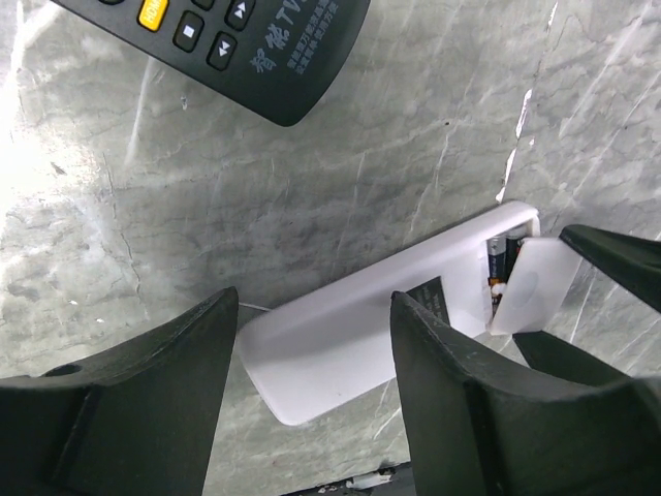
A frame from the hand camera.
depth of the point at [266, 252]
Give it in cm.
14.9 centimetres.
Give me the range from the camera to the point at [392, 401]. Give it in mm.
213 millimetres.
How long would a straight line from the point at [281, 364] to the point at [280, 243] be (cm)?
4.7 centimetres.
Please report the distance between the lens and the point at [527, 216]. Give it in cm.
16.4 centimetres.
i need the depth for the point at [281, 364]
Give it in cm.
15.5 centimetres.
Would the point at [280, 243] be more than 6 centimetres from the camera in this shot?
Yes.
